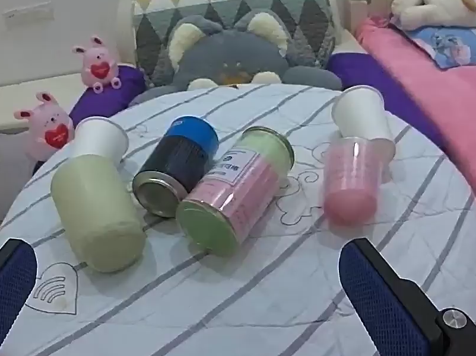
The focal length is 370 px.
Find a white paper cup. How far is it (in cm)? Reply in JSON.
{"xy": [99, 135], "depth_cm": 42.0}
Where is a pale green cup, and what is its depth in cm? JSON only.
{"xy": [96, 207], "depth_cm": 31.4}
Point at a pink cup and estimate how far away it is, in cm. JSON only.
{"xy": [357, 162], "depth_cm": 31.4}
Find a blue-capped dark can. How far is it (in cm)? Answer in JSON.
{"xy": [185, 151], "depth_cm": 37.6}
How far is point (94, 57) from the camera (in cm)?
100.8
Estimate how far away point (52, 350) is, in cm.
24.9
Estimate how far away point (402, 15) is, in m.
1.00
